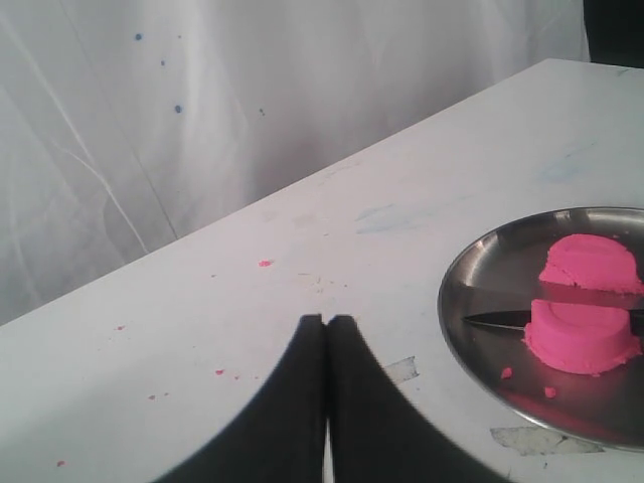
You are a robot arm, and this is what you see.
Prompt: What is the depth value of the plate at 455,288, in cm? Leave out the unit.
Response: 45.4

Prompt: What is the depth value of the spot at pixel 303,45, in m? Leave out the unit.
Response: 0.707

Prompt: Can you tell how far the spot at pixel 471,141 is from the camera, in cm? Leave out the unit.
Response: 70.6

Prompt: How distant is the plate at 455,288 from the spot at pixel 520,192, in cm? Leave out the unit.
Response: 17.9

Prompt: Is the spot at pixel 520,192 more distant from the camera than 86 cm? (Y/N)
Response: N

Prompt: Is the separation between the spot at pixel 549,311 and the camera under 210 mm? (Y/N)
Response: N

